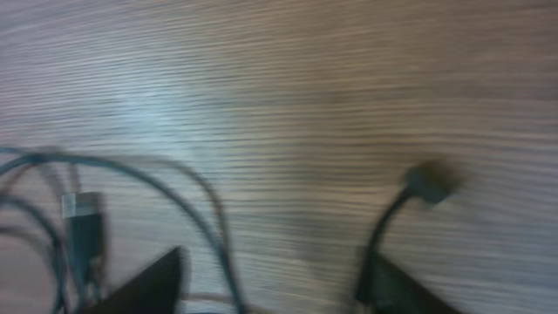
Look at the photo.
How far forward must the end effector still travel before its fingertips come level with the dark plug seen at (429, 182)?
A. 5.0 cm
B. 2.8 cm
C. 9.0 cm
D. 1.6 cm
B.
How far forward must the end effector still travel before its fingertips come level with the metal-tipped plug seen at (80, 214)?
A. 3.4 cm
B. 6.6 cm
B.
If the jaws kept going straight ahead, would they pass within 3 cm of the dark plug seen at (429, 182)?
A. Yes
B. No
B.
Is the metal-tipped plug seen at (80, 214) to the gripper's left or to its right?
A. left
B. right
A.
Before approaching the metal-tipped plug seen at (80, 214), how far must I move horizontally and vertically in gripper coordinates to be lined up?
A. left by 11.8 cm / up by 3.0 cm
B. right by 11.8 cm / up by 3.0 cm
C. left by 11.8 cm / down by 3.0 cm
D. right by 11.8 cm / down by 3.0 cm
C.
